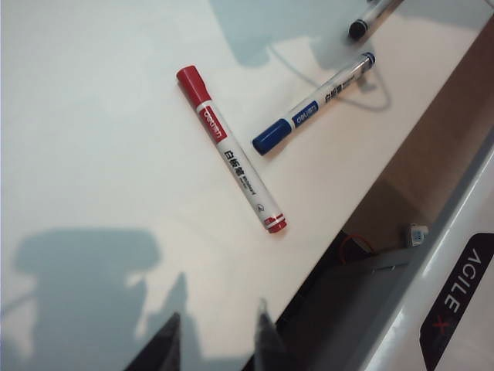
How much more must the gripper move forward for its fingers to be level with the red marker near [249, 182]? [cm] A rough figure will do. About 17 cm
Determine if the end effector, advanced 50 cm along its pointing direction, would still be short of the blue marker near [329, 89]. Nope
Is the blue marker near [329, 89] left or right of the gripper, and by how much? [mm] Right: 72 mm
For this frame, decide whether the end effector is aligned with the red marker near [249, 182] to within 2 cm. Nope
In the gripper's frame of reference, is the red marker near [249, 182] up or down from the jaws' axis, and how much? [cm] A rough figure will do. Down: 4 cm
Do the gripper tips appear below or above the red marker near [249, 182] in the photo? Below
